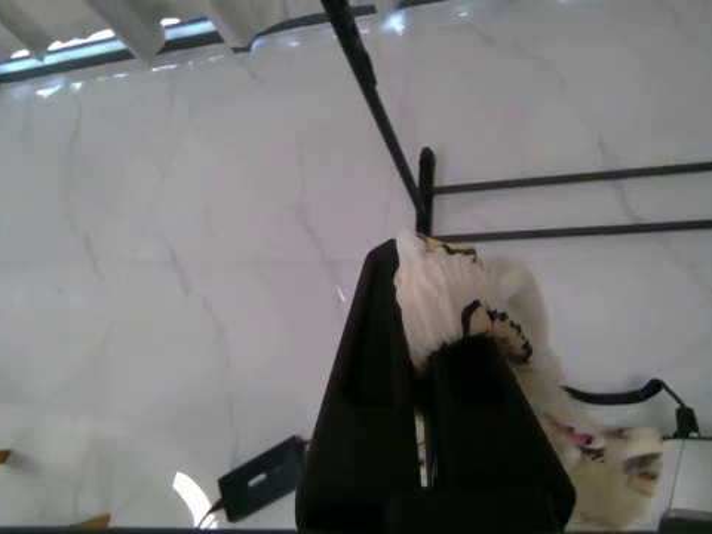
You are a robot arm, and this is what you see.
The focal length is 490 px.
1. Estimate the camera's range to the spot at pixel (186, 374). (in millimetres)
1255 mm.
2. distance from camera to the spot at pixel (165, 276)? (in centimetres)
142.4 cm.
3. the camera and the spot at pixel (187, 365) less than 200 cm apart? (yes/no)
Yes.
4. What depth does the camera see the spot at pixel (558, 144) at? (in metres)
1.187 m.
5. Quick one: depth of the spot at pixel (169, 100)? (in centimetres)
177.4 cm.
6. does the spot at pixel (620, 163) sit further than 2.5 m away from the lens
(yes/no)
No.
